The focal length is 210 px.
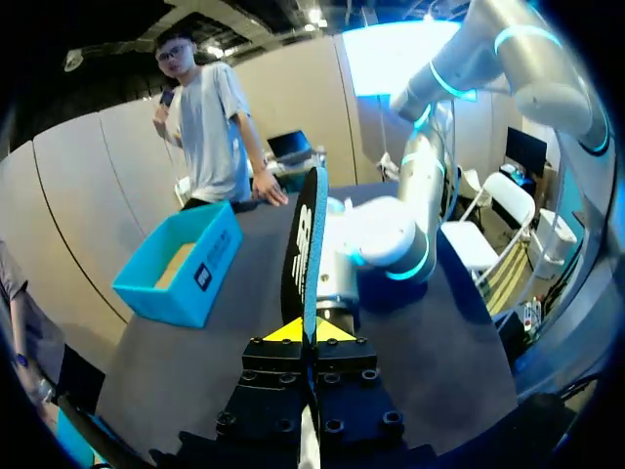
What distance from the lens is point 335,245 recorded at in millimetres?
316

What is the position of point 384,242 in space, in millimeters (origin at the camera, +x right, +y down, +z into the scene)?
(98, 4, 262)

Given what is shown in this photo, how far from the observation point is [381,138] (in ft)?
5.710

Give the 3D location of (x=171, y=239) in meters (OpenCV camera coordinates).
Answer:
(-0.534, 0.002, 0.662)

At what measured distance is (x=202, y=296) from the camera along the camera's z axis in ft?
1.419

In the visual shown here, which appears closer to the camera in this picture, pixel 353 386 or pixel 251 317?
pixel 353 386

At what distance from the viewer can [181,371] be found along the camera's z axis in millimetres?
313

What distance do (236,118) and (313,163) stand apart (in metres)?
0.892

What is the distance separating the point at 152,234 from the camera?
56.5 cm

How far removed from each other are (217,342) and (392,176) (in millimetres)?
1539

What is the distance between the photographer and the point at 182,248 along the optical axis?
702 mm

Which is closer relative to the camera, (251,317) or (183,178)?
(251,317)

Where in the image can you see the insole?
(305, 239)

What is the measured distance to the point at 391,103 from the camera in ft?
1.372

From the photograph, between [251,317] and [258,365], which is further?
[251,317]

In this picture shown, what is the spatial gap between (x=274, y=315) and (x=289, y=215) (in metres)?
0.423

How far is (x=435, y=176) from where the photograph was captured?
33.9 cm

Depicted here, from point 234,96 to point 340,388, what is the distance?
3.035 ft
